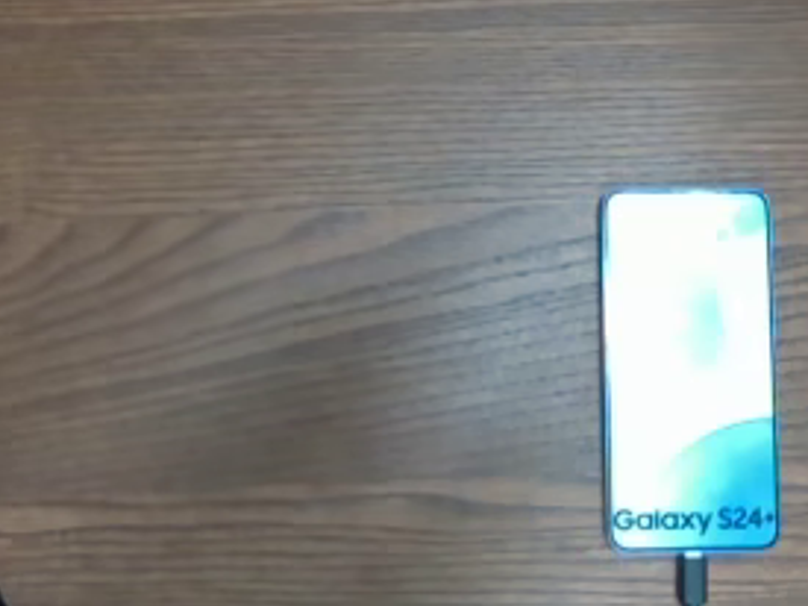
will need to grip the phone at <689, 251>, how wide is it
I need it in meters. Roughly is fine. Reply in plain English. Edge to edge, the phone at <689, 251> spans 0.07 meters.
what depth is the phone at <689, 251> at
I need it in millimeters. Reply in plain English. From where the picture was taken, the phone at <689, 251> is about 419 millimeters away.
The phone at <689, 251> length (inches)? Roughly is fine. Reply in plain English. Lengthwise, the phone at <689, 251> comes in at around 6 inches.
